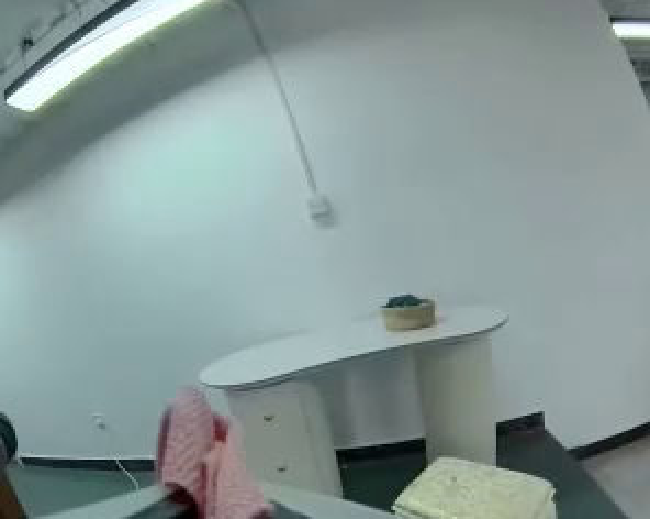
### I need to know if the point at 238,122 is closer than 4 m to the camera.
Options: No | Yes
Yes

### Does the point at 196,214 lie beyond 2.3 m of the camera?
Options: Yes | No
No

### If you measured straight from the point at 424,264 to the point at 196,214 with a ruler, what would you get?
Options: 1.2 m | 0.6 m
1.2 m

### Does the point at 196,315 sit beyond the 0.7 m mark from the camera?
Options: Yes | No
Yes

